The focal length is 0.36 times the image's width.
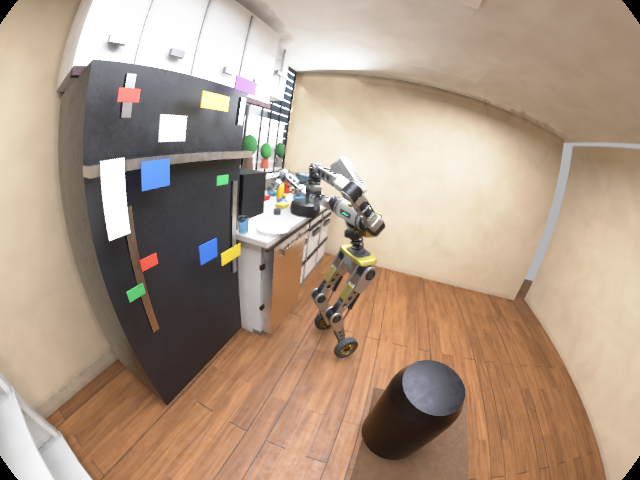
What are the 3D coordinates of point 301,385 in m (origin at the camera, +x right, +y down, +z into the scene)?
(-0.133, 1.049, 1.449)

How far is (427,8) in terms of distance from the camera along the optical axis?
85.2 cm

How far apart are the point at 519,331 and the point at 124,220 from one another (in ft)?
12.584

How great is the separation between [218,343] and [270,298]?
565 millimetres

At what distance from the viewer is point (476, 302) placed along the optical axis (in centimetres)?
269.6

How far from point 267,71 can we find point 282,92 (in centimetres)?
47.1

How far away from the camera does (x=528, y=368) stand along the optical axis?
1.501 metres

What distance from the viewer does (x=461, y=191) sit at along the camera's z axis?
8.741 ft

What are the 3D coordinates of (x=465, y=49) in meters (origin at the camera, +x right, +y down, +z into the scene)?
(1.199, -1.570, 1.186)

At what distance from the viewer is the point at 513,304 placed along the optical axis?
267.8 centimetres

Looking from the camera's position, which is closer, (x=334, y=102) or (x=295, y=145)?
(x=334, y=102)

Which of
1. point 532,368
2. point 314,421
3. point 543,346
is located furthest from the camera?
point 543,346

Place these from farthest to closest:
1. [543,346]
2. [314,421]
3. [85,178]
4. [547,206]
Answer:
[547,206] → [543,346] → [314,421] → [85,178]

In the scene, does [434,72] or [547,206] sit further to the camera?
[547,206]

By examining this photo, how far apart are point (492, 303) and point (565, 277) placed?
1244 millimetres

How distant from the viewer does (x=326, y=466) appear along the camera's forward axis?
2.912ft

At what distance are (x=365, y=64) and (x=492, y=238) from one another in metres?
2.860

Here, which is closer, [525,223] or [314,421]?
[314,421]

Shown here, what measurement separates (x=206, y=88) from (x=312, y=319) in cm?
203.8

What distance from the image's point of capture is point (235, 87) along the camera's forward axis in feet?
3.151

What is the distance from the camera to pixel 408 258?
320.7 cm

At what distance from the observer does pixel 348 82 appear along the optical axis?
8.714 ft

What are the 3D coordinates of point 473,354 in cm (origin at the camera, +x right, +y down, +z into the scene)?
(155.1, 115.7, 179.5)
